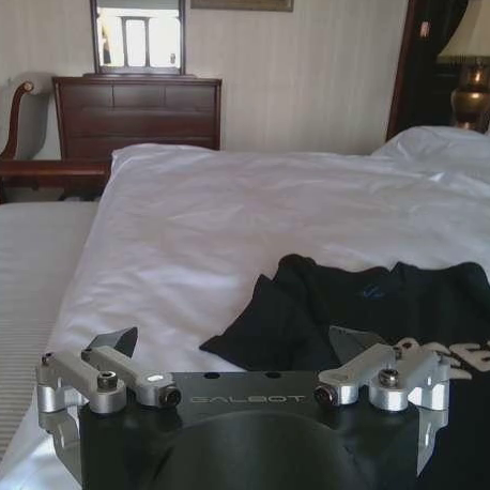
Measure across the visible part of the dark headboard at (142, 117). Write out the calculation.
True span ≈ 113.1 cm
Edges: (58, 117), (219, 117)
Span in pixels = 219 - 58 = 161 px
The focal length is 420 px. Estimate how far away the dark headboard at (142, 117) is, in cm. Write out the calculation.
Depth = focal length · true span / span in pixels = 420 · 113.1 / 161 = 295.0 cm
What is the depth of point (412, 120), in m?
3.493
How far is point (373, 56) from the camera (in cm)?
346.8
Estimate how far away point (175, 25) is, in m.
3.188
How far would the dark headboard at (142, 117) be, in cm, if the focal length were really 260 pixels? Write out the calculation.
Depth = focal length · true span / span in pixels = 260 · 113.1 / 161 = 182.6 cm
